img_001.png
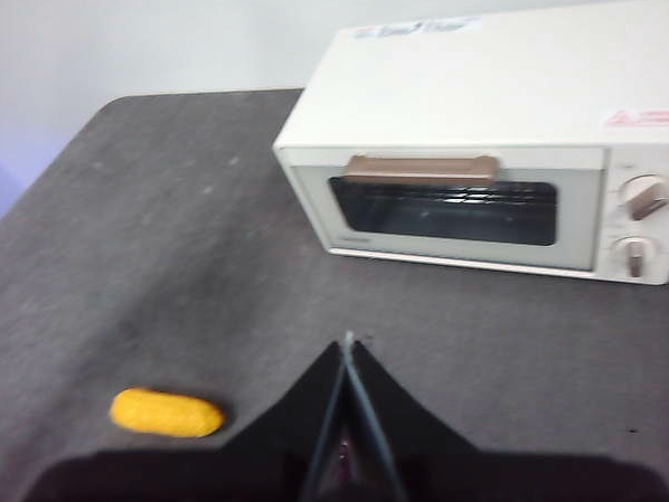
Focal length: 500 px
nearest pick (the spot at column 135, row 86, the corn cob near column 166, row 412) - the corn cob near column 166, row 412
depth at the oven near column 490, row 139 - 41.1 cm
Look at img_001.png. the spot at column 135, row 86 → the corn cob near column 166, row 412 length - 77.9 cm
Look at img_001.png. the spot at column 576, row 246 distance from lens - 47.6 cm
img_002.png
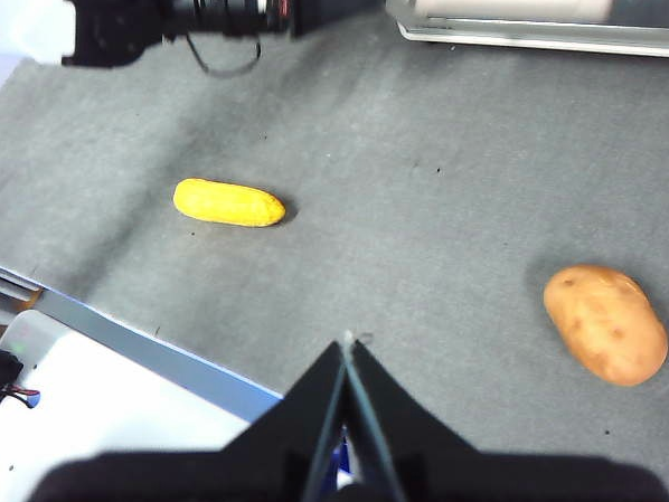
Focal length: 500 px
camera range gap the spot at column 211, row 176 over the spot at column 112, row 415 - 9.1 cm
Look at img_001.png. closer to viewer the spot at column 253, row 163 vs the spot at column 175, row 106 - the spot at column 253, row 163
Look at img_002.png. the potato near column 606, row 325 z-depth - 33.0 cm
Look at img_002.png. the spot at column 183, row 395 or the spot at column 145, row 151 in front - the spot at column 183, row 395
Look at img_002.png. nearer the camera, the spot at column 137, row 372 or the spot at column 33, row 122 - the spot at column 137, row 372
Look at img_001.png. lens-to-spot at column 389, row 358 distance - 54.0 cm
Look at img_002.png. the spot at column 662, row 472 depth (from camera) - 33.3 cm
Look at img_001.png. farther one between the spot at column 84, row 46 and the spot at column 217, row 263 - the spot at column 84, row 46
